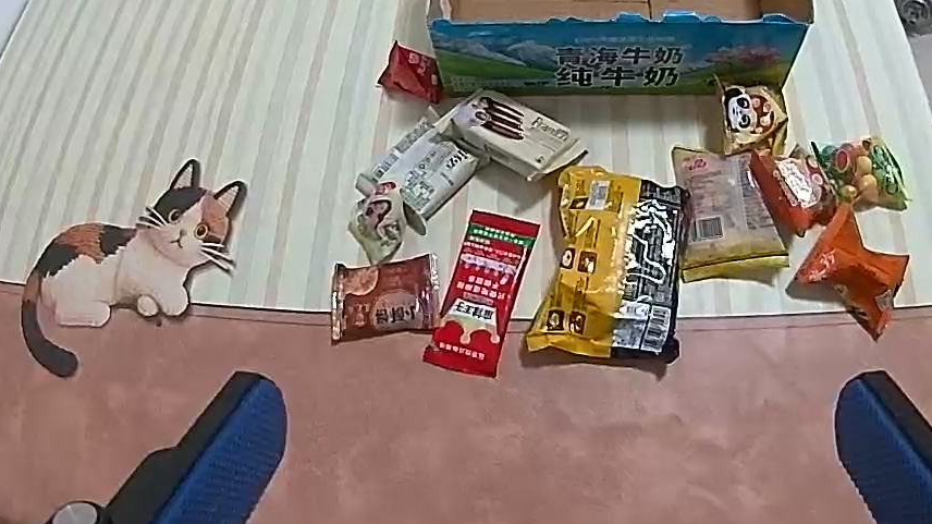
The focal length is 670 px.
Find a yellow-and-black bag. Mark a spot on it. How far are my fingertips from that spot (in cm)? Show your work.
Where the fingertips would meet: pixel (555, 351), depth ≈ 13.1 cm
Yellow-and-black bag: pixel (610, 275), depth ≈ 46.0 cm
Ahead = object depth − fingertip depth = 46.0 − 13.1 = 32.9 cm
Right of the fingertips ≈ 3.7 cm
Down from the fingertips ≈ 3.3 cm
Total distance = √(ahead² + right² + down²) = √(32.9² + 3.7² + 3.3²) = 33.3 cm
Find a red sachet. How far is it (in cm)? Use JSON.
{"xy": [479, 296], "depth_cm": 47.0}
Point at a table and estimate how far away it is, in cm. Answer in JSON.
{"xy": [446, 487], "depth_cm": 40.7}
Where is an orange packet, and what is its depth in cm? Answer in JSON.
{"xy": [855, 275], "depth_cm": 45.9}
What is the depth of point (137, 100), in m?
0.554
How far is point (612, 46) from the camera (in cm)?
48.0
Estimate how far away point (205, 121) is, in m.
0.542
